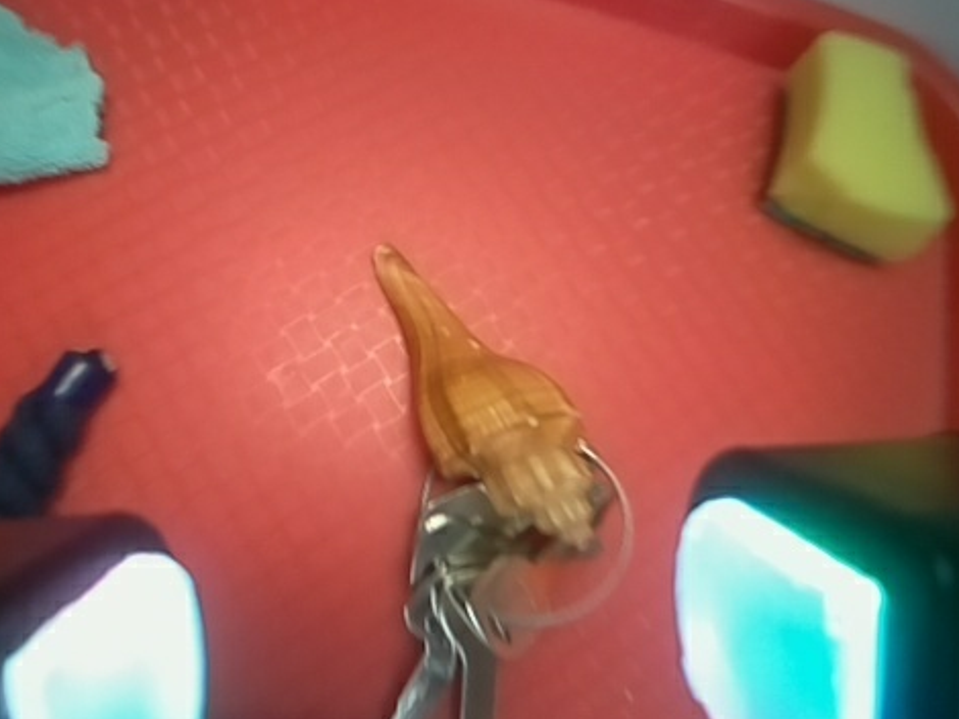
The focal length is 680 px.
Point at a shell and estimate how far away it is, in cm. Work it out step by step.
Pixel: (500, 423)
Opposite edges: (432, 457), (511, 360)
Apparent span = √((511 − 432)² + (457 − 360)²) = 125 px
Actual span ≈ 2.8 cm
Depth = focal length × actual span / apparent span = 680 × 2.8 / 125 = 15.2 cm
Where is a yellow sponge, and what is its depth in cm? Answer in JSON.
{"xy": [857, 182], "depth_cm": 18.0}
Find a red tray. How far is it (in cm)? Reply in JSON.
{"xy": [349, 56], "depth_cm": 19.4}
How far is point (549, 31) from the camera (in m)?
0.205
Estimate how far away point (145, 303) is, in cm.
17.0
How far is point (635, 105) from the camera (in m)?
0.204
